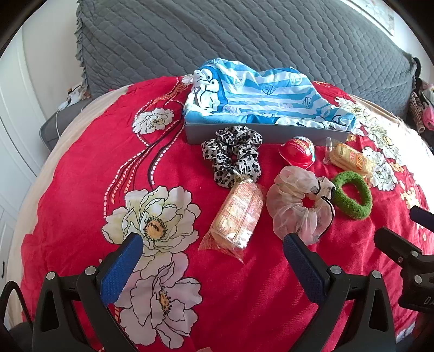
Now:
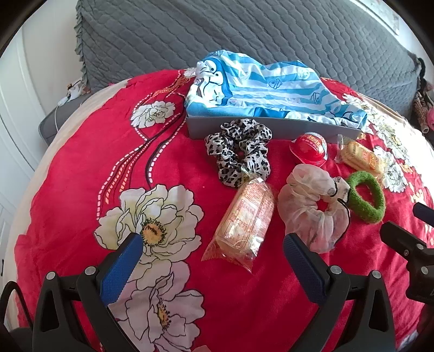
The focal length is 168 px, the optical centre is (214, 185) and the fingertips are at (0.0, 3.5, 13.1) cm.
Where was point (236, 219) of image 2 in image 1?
[228, 214]
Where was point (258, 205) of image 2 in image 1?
[248, 202]
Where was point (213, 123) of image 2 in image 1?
[208, 129]
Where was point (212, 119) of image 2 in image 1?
[208, 126]
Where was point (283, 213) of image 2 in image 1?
[271, 209]
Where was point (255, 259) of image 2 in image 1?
[246, 249]
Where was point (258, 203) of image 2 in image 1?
[248, 201]
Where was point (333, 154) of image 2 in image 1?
[321, 156]
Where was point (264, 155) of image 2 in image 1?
[255, 159]
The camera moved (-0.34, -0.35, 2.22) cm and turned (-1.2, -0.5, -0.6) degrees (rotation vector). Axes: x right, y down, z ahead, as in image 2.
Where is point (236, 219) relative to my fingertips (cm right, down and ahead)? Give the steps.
Same point in image 1: (228, 214)
Lens distortion: small
Corrected for the turn = (228, 214) rotated by (1.2, 0.5, 0.6) degrees = (229, 211)
Disparity in y = 211 - 219 = -8 px, too small to triangulate
Depth by eye: about 13.2 cm
Right of the camera = (x - centre x) * depth / focal length = (236 - 214) * 13.2 / 168 = 1.7 cm
Down from the camera = (y - centre y) * depth / focal length = (219 - 185) * 13.2 / 168 = 2.7 cm
Offset = (right, down, depth) - fingertips = (1.7, 2.7, 13.2) - (0.0, 3.5, 13.1) = (1.7, -0.8, 0.1) cm
Is that point where the fingertips would close? yes
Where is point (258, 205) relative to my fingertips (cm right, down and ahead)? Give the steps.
Same point in image 1: (248, 202)
Lens distortion: small
Corrected for the turn = (248, 202) rotated by (1.2, 0.5, 0.6) degrees = (249, 199)
Disparity in x = 249 - 258 = -9 px, too small to triangulate
Depth by eye: about 14.8 cm
Right of the camera = (x - centre x) * depth / focal length = (258 - 214) * 14.8 / 168 = 3.9 cm
Down from the camera = (y - centre y) * depth / focal length = (205 - 185) * 14.8 / 168 = 1.8 cm
Offset = (right, down, depth) - fingertips = (3.9, 1.8, 14.8) - (0.0, 3.5, 13.1) = (3.9, -1.7, 1.7) cm
Is that point where the fingertips would close? no
